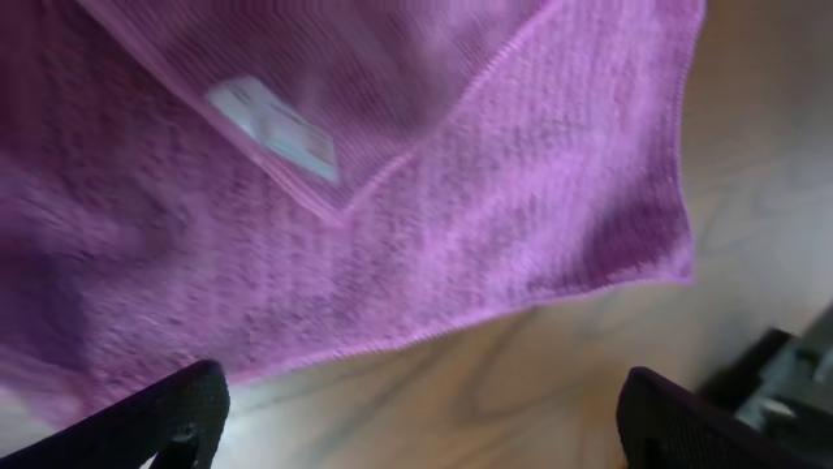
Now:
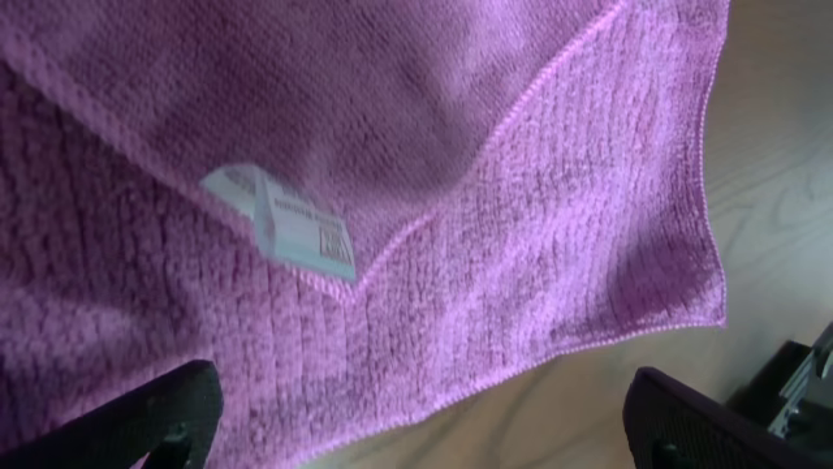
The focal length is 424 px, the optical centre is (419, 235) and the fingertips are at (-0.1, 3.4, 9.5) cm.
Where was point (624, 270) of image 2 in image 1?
[600, 233]
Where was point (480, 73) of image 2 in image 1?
[461, 27]
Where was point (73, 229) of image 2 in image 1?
[100, 130]
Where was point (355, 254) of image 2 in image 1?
[342, 178]
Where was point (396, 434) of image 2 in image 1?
[377, 361]
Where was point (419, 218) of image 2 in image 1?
[402, 155]
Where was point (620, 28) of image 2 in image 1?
out of view
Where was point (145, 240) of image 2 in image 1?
[158, 148]
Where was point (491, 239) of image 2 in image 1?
[469, 183]
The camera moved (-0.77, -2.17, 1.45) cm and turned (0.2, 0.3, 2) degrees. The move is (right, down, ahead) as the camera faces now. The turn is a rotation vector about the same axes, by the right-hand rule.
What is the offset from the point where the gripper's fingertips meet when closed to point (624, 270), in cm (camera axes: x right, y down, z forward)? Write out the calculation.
Match in image 1: (600, 233)
Lens distortion: small
Without the rotation = (600, 233) rotated by (-0.2, -0.3, -2) degrees = (597, 228)
Disparity in y = 228 - 270 = -42 px
Pixels from centre = 228 - 235 = -7 px
Depth = (focal length * move down - pixels from centre * move ahead) / disparity = (424 * (-2.17) - (-7) * 1.45) / (-42) = (-920.08 - (-10.15)) / (-42) = -909.93 / (-42) = 21.7 cm
Right of the camera = (x - centre x) * depth / focal length = (624 - 419) * 21.7 / 424 = 10.5 cm
Down from the camera = (y - centre y) * depth / focal length = (270 - 235) * 21.7 / 424 = 1.8 cm
Offset = (right, down, depth) - fingertips = (10.5, 1.8, 21.7) - (-0.1, 3.4, 9.5) = (10.6, -1.6, 12.2) cm
Would the fingertips close on that exact spot? no
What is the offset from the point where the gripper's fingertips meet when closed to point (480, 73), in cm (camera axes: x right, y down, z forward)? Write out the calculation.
Match in image 1: (461, 27)
Lens distortion: small
Without the rotation = (461, 27) rotated by (-0.2, -0.3, -2) degrees = (451, 28)
Disparity in y = 28 - 73 = -45 px
Pixels from centre = 28 - 235 = -207 px
Depth = (focal length * move down - pixels from centre * move ahead) / disparity = (424 * (-2.17) - (-207) * 1.45) / (-45) = (-920.08 - (-300.15)) / (-45) = -619.93 / (-45) = 13.8 cm
Right of the camera = (x - centre x) * depth / focal length = (480 - 419) * 13.8 / 424 = 2.0 cm
Down from the camera = (y - centre y) * depth / focal length = (73 - 235) * 13.8 / 424 = -5.3 cm
Offset = (right, down, depth) - fingertips = (2.0, -5.3, 13.8) - (-0.1, 3.4, 9.5) = (2.1, -8.7, 4.3) cm
Would the fingertips close on that exact spot? no
